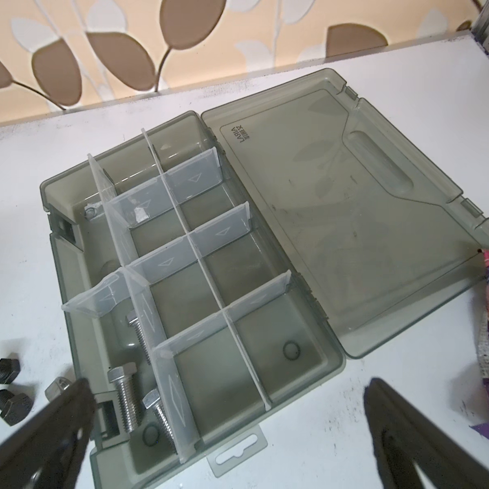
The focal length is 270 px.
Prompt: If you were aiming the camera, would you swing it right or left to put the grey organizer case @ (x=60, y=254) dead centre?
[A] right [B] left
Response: [B] left

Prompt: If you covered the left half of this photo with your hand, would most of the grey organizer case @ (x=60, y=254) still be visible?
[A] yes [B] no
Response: [B] no

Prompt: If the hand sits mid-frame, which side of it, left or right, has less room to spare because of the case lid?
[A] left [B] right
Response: [B] right

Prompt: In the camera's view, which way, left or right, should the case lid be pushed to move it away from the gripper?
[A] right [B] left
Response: [A] right

